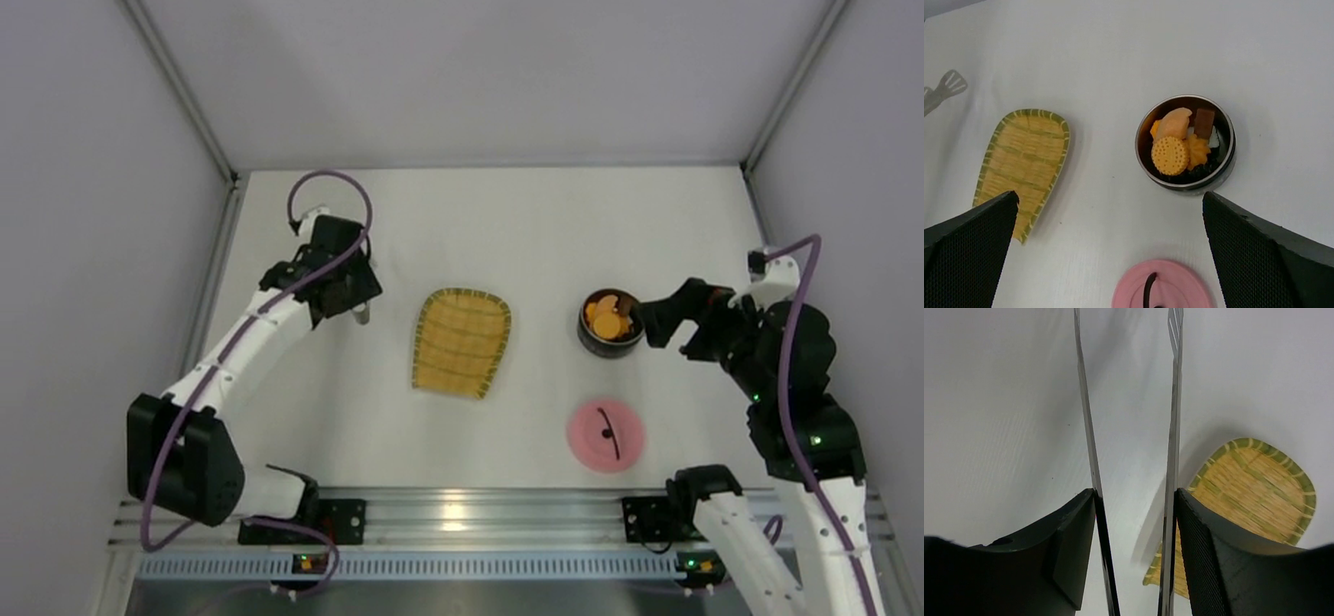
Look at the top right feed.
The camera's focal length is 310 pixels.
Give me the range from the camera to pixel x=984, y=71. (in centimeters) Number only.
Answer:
65.9
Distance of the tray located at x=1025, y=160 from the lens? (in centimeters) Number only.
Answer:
52.6
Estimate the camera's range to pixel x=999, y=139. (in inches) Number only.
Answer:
21.1
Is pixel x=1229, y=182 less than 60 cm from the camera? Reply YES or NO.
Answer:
YES
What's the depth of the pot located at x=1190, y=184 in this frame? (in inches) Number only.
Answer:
13.7
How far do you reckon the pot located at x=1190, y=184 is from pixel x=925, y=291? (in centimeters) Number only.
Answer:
29.8
